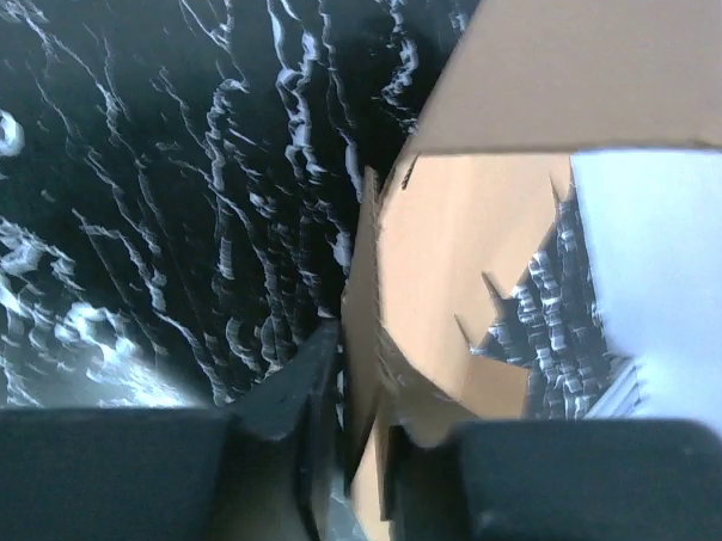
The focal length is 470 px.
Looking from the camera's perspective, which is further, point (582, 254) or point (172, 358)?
point (582, 254)

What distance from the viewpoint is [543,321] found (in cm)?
56.9

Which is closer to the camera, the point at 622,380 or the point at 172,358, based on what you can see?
the point at 172,358

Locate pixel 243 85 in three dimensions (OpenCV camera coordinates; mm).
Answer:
(-84, -132, 331)

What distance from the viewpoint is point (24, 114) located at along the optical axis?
0.255m

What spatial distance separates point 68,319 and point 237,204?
0.418 ft

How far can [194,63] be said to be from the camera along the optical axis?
0.310 metres

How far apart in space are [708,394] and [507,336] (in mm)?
384

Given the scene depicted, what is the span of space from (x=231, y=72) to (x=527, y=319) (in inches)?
16.31

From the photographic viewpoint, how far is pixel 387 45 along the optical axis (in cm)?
41.1

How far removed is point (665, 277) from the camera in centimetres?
63.6

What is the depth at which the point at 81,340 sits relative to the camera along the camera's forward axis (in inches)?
10.79

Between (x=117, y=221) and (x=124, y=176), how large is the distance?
2.9 centimetres

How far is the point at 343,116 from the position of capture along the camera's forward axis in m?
0.384

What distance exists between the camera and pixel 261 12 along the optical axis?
0.338 m

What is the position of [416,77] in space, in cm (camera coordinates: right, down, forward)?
(5.2, -18.0, 43.2)

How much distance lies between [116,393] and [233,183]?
15.7cm

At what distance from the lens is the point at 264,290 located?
0.345 metres

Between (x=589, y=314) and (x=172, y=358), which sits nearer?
(x=172, y=358)

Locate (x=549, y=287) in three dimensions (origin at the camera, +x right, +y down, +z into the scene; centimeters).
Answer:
(23.3, 2.1, 57.5)

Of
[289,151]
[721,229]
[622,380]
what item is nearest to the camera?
[289,151]

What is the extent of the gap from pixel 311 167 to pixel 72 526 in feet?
1.153

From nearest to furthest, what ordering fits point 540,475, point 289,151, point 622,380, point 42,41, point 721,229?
point 540,475 < point 42,41 < point 289,151 < point 721,229 < point 622,380
